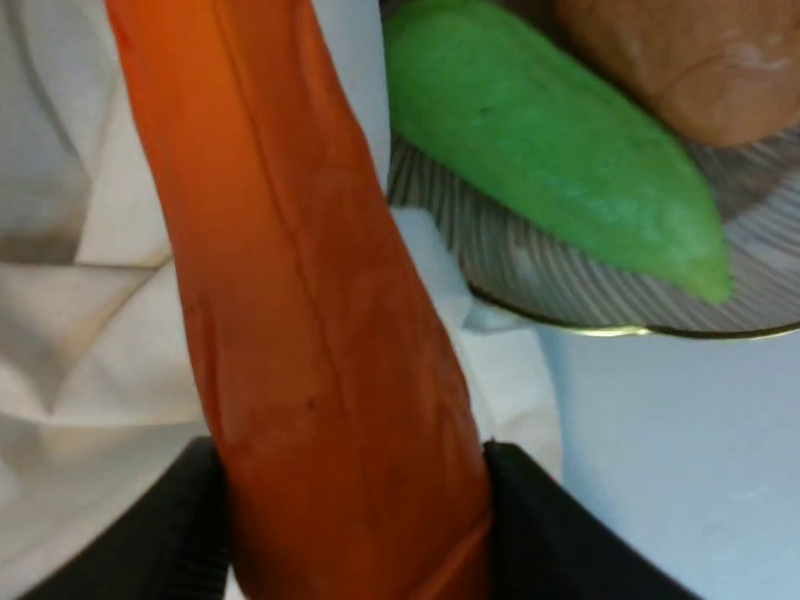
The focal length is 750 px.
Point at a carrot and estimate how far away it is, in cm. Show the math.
Position in the image: (302, 292)
Edges: (185, 325), (415, 272)
Span in the image = sqrt((415 - 185)^2 + (325 - 272)^2) = 236 px
Real span ≈ 3.2 cm
Depth = focal length * real span / span in the image = 750 * 3.2 / 236 = 10.2 cm
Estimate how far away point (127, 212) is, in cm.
24.1
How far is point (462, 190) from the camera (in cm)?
25.6
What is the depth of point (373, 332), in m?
0.097
